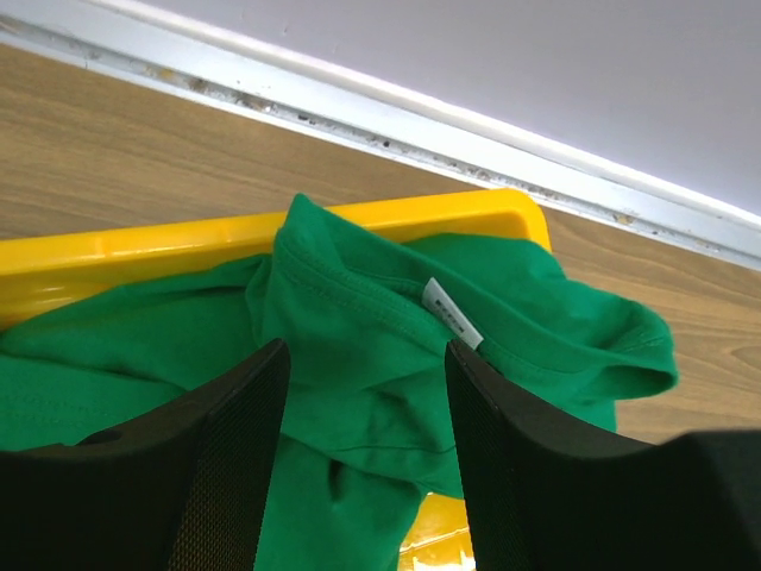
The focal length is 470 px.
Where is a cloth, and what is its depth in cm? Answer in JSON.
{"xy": [365, 440], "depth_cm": 19.6}
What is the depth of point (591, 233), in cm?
30.7
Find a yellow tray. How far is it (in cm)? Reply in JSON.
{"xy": [49, 273], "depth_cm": 16.4}
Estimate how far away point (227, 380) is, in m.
0.107
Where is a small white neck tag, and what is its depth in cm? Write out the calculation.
Pixel: (436, 300)
Edges: (425, 287), (475, 348)
Span in the image = √((475 − 425)² + (348 − 287)²) = 79 px
Actual span ≈ 3.0 cm
Depth = focal length × actual span ÷ span in the image = 470 × 3.0 ÷ 79 = 17.8 cm
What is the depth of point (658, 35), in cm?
20.9
